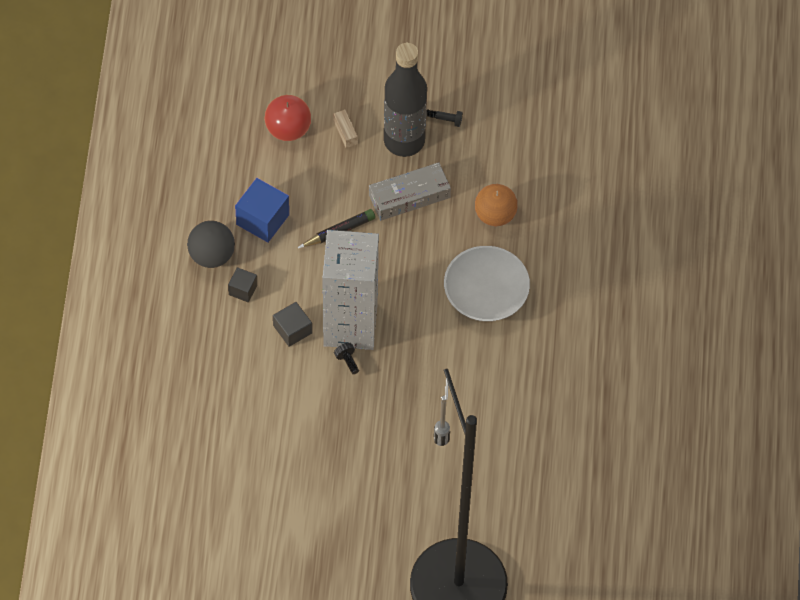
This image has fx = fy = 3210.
the marker near <342, 227> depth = 4.5 m
point-to-point distance the box near <350, 289>–the bottle near <405, 104> = 0.3 m
sensor-to-bottle near <405, 104> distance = 4.5 m
